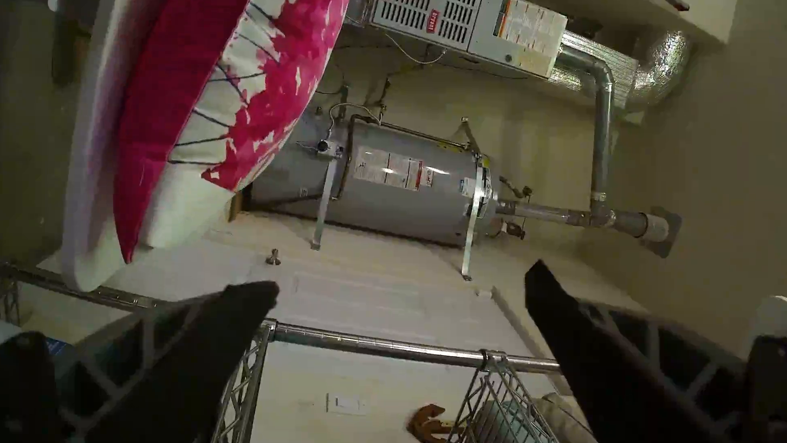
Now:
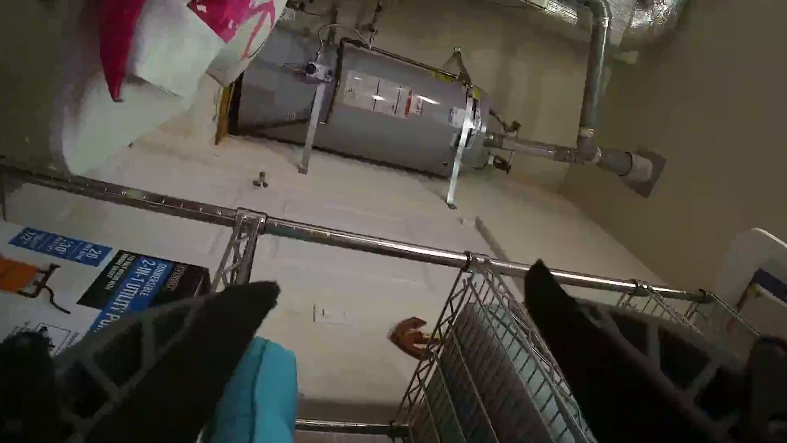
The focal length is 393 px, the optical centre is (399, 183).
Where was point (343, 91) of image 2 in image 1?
[354, 166]
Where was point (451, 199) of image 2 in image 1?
[466, 271]
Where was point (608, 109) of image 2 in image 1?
[618, 170]
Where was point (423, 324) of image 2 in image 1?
[441, 412]
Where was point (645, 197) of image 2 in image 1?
[663, 258]
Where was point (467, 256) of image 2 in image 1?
[483, 355]
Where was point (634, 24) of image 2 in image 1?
[637, 86]
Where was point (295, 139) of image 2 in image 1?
[308, 214]
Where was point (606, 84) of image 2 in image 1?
[615, 145]
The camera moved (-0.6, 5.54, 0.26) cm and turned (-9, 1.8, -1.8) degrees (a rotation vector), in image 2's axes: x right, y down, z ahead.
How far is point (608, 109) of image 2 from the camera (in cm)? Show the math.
Same point in image 1: (618, 170)
Lens distortion: too large to triangulate
Depth ≈ 287.2 cm
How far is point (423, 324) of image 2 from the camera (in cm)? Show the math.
Same point in image 1: (441, 412)
Lens distortion: too large to triangulate
Depth ≈ 120.7 cm
